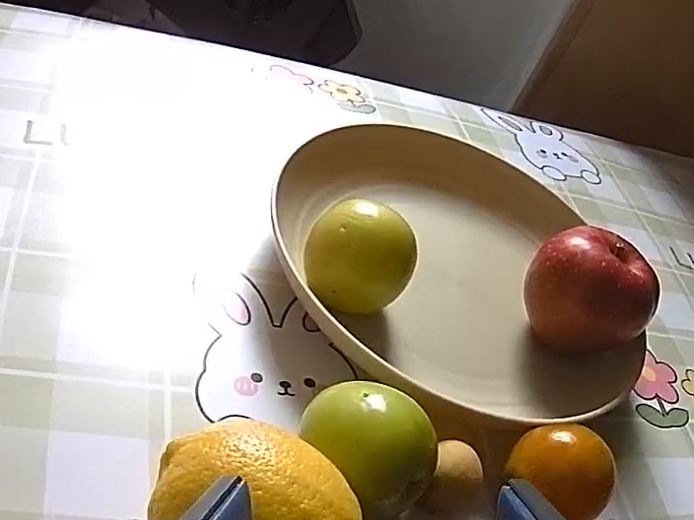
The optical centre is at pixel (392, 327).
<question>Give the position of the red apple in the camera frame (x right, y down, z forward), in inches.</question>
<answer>[3.8, -0.5, 12.4]</answer>
